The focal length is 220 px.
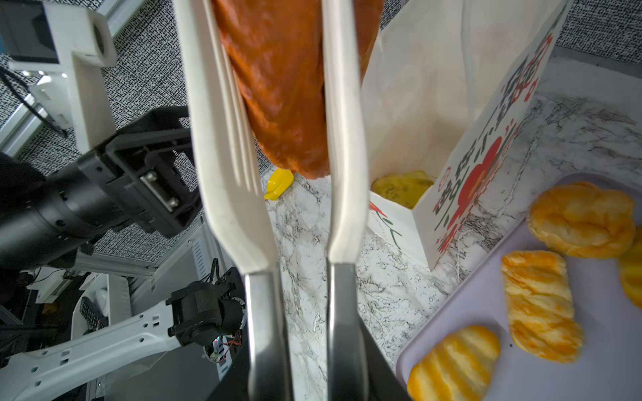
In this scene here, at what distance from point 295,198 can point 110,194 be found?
40.8 centimetres

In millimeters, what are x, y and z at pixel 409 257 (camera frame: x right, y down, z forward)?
(162, 99, 377)

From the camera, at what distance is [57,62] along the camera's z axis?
135 mm

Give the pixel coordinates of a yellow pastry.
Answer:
(402, 189)

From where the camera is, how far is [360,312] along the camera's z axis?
1.255ft

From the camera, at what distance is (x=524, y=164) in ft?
1.148

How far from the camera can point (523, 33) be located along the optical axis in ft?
0.643

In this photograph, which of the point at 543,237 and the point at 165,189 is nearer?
the point at 165,189

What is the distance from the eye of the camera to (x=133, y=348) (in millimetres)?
339

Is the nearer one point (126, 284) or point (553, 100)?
point (553, 100)

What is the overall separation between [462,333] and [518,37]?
31.3 cm

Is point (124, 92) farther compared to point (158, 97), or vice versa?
point (158, 97)

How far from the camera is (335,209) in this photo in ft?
0.201

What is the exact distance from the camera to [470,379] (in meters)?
0.266

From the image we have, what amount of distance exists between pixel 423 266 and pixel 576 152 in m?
0.266

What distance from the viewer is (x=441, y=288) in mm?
341

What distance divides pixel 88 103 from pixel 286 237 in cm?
40.5

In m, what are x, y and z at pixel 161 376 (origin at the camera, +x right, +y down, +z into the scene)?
(-0.359, 0.402, 0.532)
